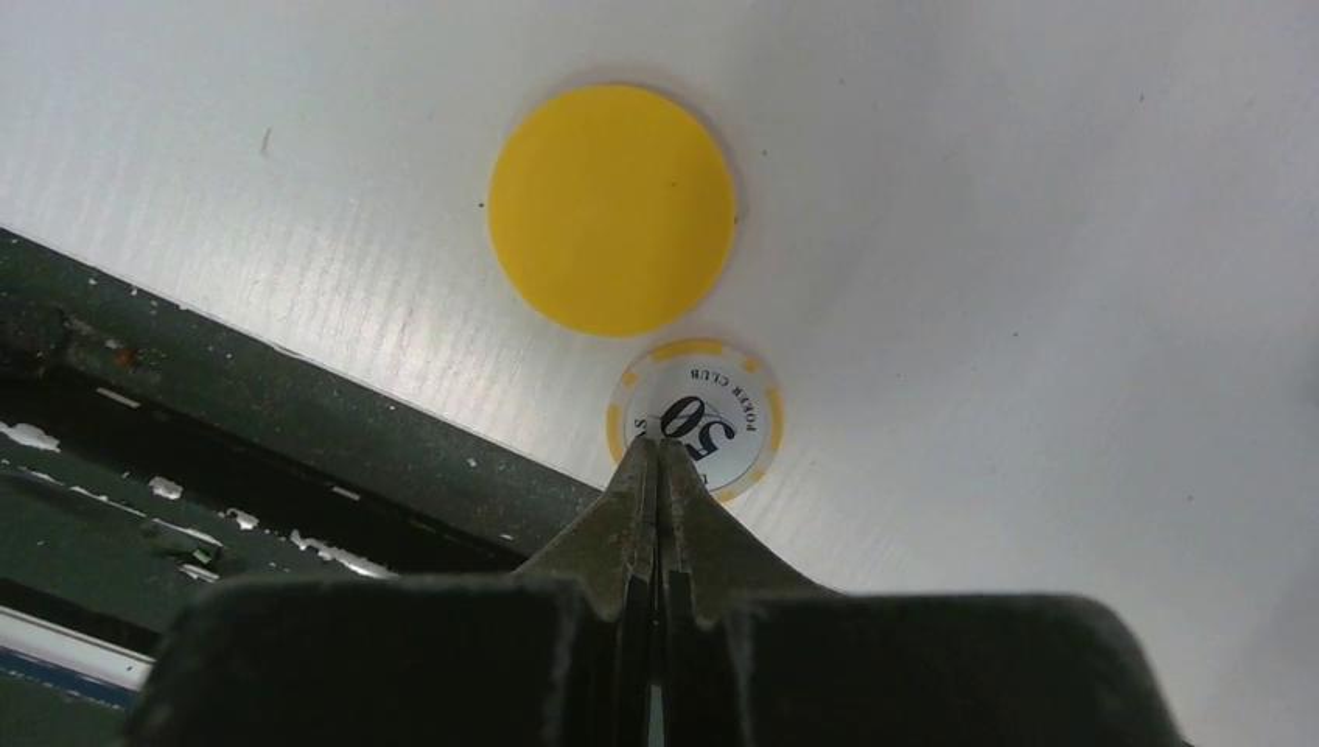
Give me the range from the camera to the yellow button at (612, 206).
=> about 5.3in
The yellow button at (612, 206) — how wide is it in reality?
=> about 1.9in
